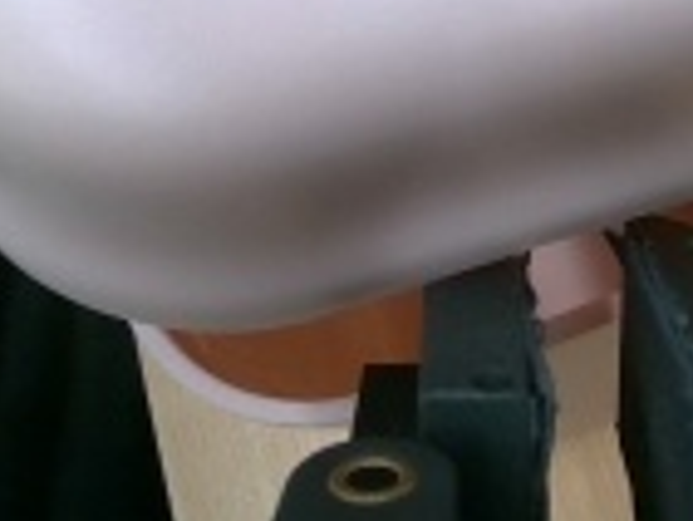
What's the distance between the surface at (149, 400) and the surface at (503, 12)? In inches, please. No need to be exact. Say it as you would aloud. eight inches
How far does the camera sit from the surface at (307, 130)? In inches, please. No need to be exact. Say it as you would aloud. three inches
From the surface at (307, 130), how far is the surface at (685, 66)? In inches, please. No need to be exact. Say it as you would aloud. one inch
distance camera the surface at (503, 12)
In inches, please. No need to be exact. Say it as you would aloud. three inches
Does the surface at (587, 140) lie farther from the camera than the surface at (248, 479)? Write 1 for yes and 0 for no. 0
